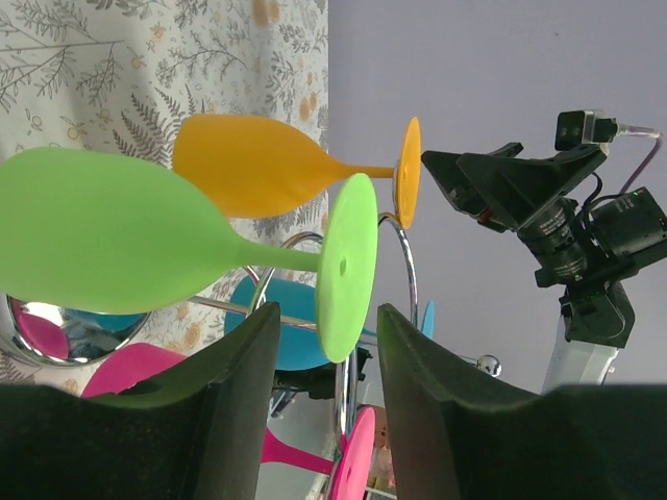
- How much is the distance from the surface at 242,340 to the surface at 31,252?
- 0.129 m
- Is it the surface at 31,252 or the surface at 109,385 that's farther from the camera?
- The surface at 109,385
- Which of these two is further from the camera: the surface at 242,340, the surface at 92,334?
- The surface at 92,334
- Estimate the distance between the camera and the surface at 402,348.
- 0.097 m
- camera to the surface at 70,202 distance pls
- 0.168 m
